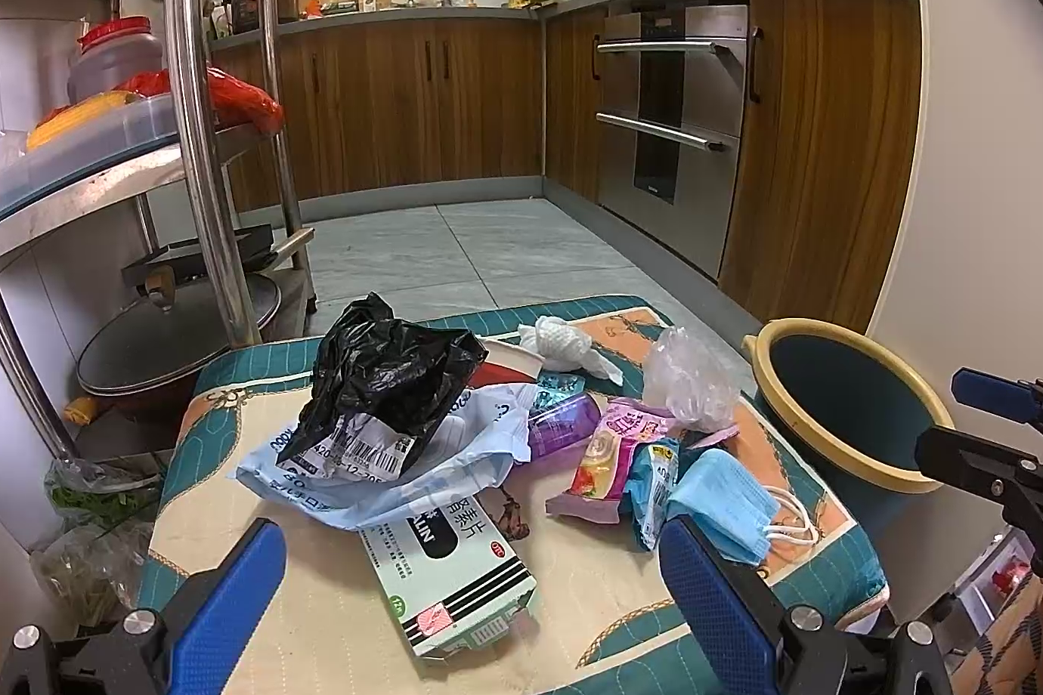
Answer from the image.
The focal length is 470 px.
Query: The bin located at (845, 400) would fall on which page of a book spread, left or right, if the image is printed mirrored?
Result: Left
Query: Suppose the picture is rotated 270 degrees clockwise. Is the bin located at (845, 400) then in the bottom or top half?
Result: Top
